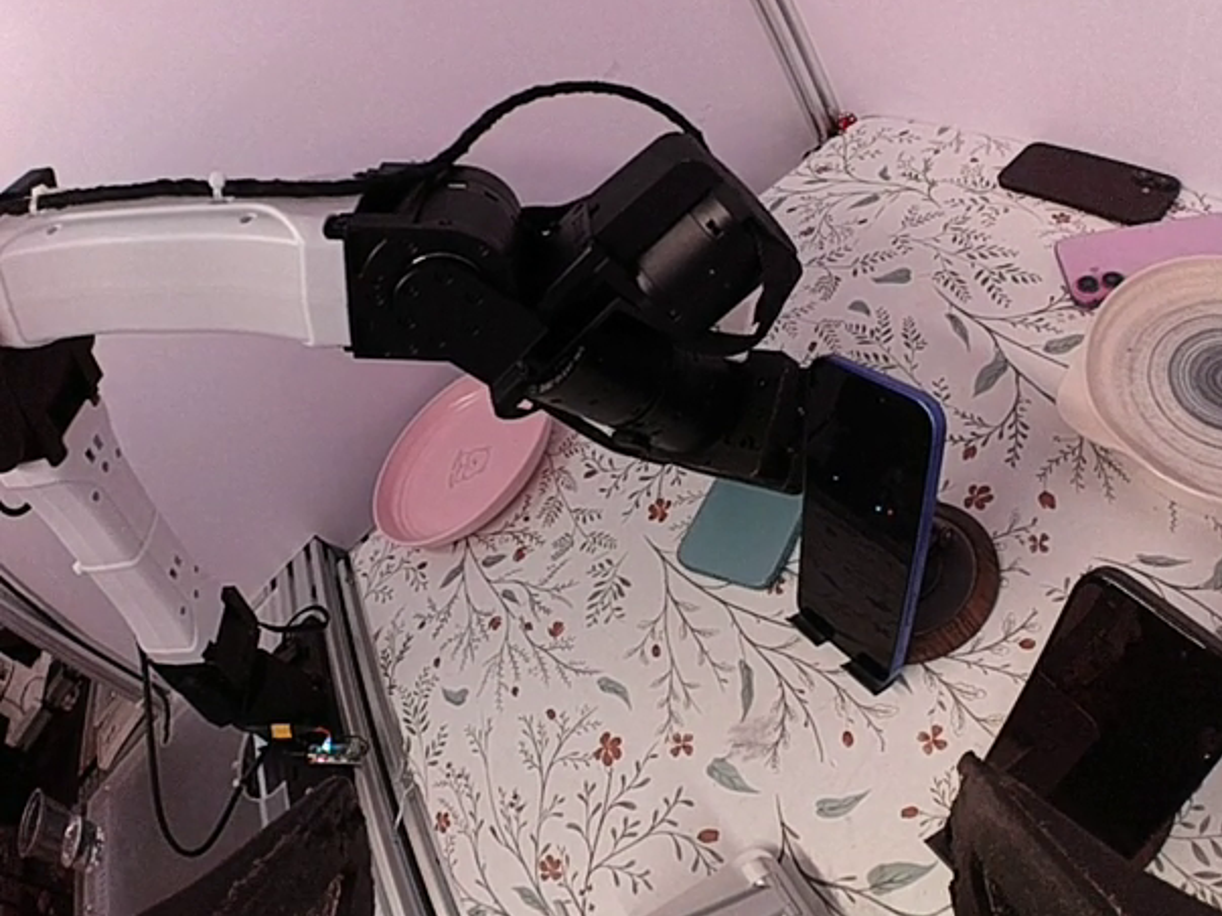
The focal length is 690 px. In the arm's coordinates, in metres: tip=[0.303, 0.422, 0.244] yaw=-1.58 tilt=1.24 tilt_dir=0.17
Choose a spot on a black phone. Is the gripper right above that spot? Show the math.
Black phone: pixel (1131, 704)
Going straight down, the gripper lands at: (909, 907)
Gap right in the image: about 0.096 m
Gap up in the image: about 0.034 m
Image right, in the arm's axes = (cos(yaw), sin(yaw)) = (cos(-1.58), sin(-1.58)) = (-0.009, -1.000)
Image up, in the arm's axes = (-sin(yaw), cos(yaw)) = (1.000, -0.009)
Move = gap right * image right + gap up * image up = 0.096 * (-0.009, -1.000) + 0.034 * (1.000, -0.009) = (0.033, -0.096) m
New position = tip + move = (0.303, 0.422) + (0.033, -0.096) = (0.336, 0.326) m
Length of the move = sqrt(0.033^2 + (-0.096)^2) = 0.102 m
Lined up (within 0.02 m)? 0.102 >= 0.02, so no
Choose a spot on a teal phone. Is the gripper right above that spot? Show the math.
Teal phone: pixel (744, 529)
Going straight down, the gripper lands at: (909, 907)
Gap right in the image: about -0.057 m
Gap up in the image: about 0.230 m
Image right, in the arm's axes = (cos(yaw), sin(yaw)) = (cos(-1.58), sin(-1.58)) = (-0.009, -1.000)
Image up, in the arm's axes = (-sin(yaw), cos(yaw)) = (1.000, -0.009)
Move = gap right * image right + gap up * image up = -0.057 * (-0.009, -1.000) + 0.230 * (1.000, -0.009) = (0.231, 0.055) m
New position = tip + move = (0.303, 0.422) + (0.231, 0.055) = (0.534, 0.477) m
Length of the move = sqrt(0.231^2 + 0.055^2) = 0.237 m
Lined up (within 0.02 m)? 0.237 >= 0.02, so no
